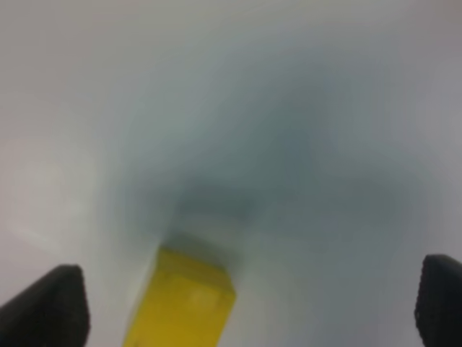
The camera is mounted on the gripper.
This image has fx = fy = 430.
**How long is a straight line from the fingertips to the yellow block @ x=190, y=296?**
7.9 centimetres

